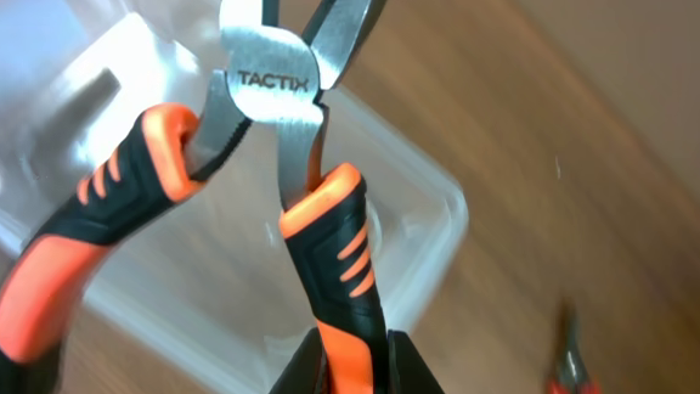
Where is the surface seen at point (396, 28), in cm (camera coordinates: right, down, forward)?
(4.7, -16.8, 39.4)

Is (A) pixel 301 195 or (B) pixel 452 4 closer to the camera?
(A) pixel 301 195

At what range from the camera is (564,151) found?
1.359 ft

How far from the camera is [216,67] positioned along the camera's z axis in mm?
344

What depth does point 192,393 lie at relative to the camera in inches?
11.64

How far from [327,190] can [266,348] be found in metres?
0.273

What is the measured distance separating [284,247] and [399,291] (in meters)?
0.107

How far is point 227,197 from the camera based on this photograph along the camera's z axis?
12.86 inches

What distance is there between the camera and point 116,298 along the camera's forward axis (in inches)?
11.63

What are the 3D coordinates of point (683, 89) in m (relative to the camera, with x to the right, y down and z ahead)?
(0.327, -0.105, 0.378)

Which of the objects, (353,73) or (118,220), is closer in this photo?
(118,220)

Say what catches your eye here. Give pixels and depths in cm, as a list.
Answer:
- pliers [277, 83]: 7.6 cm

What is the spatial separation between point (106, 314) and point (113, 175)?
10.48 inches

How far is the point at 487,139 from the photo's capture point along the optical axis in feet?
1.296

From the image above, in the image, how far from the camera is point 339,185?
3.03 inches

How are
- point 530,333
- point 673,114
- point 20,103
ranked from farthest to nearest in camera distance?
1. point 673,114
2. point 530,333
3. point 20,103

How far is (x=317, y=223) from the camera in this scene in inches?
3.01

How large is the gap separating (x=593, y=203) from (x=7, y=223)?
523 millimetres
